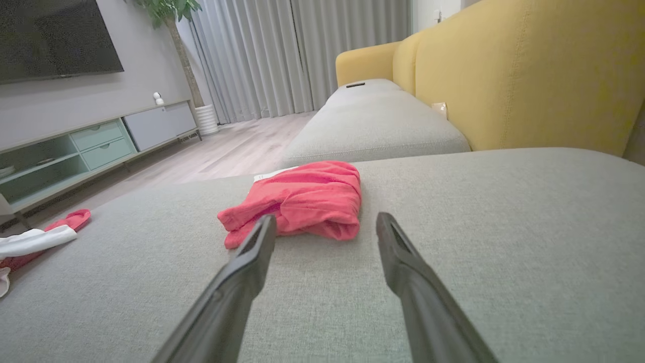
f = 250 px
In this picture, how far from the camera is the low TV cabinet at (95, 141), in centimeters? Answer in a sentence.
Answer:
From where the picture was taken, the low TV cabinet at (95, 141) is about 189.1 centimetres away.
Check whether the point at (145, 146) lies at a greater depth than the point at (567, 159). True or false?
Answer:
True
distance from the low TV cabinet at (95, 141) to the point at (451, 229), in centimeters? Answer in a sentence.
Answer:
Measured in 3D, the distance from the low TV cabinet at (95, 141) to the point at (451, 229) is 257.5 centimetres.
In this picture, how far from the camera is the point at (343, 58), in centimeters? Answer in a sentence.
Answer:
Relative to the camera, the point at (343, 58) sits at a depth of 274.3 centimetres.
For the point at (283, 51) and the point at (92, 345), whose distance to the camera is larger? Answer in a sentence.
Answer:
Ranking the point at (283, 51) and the point at (92, 345) by depth, the farther comes out as the point at (283, 51).
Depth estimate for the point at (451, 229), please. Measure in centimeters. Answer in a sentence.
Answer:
Looking through the camera, the point at (451, 229) is about 26.0 centimetres away.
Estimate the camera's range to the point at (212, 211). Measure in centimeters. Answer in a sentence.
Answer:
In this image, the depth of the point at (212, 211) is roughly 38.5 centimetres.
